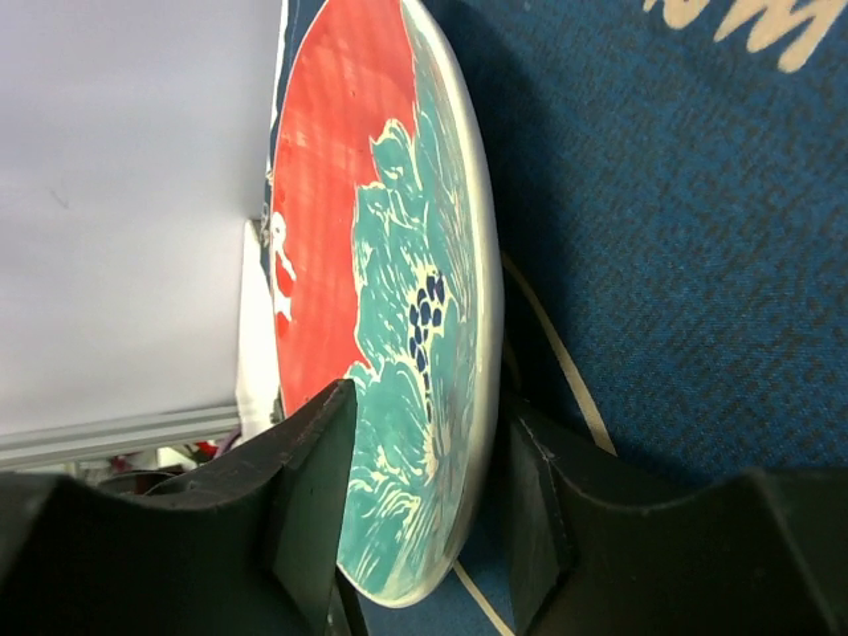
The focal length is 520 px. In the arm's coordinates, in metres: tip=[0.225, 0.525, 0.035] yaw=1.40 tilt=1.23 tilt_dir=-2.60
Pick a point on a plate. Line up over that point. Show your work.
Plate: pixel (387, 285)
Spot straight below the gripper: (443, 386)
Error right in the image: about -0.046 m
Error up in the image: about 0.030 m
Image right, in the arm's axes = (cos(yaw), sin(yaw)) = (cos(1.40), sin(1.40)) = (0.170, 0.985)
Image up, in the arm's axes = (-sin(yaw), cos(yaw)) = (-0.985, 0.170)
Move = error right * image right + error up * image up = -0.046 * (0.170, 0.985) + 0.030 * (-0.985, 0.170) = (-0.037, -0.040) m
Goal = tip + move = (0.225, 0.525) + (-0.037, -0.040) = (0.188, 0.485) m
Length of the move = sqrt((-0.037)^2 + (-0.040)^2) = 0.054 m
Lined up before moving (within 0.02 m)? 0.054 >= 0.02, so no
